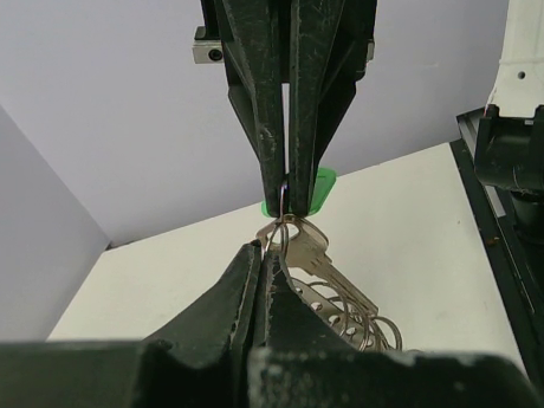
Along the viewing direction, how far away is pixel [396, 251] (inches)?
22.6 in
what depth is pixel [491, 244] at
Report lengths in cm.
51.4 cm
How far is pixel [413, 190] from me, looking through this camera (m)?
0.655 m
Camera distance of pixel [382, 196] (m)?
0.677 m
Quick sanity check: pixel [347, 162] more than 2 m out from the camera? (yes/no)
no
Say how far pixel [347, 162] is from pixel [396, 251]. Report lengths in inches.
11.0 in
